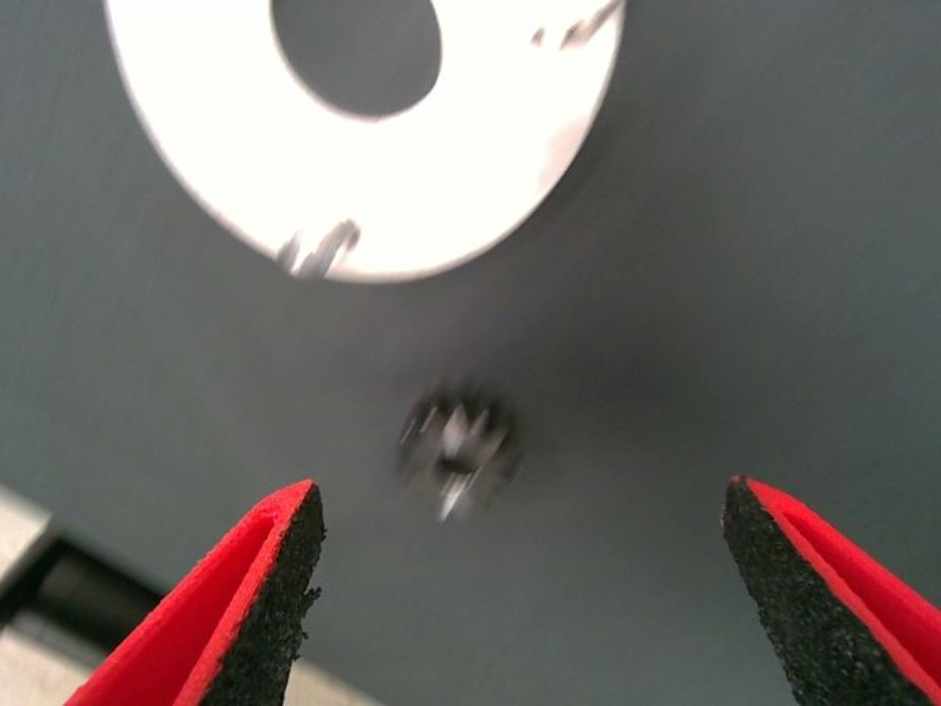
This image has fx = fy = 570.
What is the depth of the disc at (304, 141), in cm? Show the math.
True size ≈ 13.0 cm
Edge pixels: (153, 141), (581, 141)
Size in the image = 581 − 153 = 428 px
Distance from the camera = focal length × true size ÷ size in the image = 570 × 13.0 ÷ 428 = 17.3 cm
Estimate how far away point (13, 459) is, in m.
0.25
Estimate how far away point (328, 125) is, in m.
0.16
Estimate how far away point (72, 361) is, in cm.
21.8
